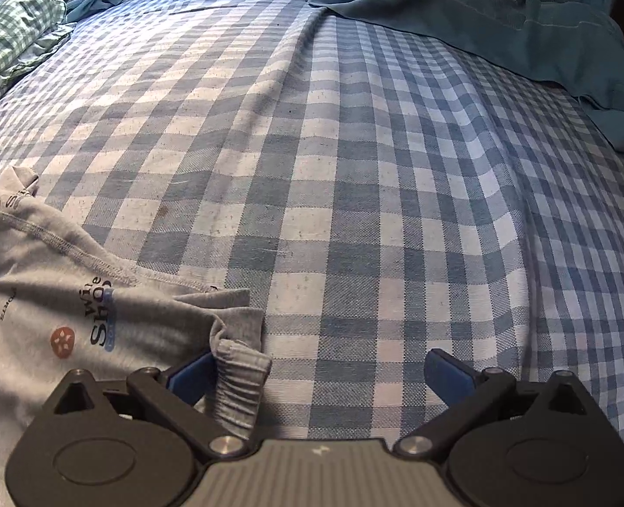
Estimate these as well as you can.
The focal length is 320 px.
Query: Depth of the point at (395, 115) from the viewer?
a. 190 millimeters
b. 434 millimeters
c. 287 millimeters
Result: c
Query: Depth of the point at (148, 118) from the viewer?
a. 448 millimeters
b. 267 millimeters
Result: b
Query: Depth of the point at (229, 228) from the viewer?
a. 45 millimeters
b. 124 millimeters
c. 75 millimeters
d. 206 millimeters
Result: d
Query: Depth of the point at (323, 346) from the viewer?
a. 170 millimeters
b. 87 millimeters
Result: a
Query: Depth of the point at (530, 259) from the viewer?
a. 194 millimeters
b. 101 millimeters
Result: a
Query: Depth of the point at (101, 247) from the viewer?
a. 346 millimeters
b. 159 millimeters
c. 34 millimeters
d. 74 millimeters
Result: b
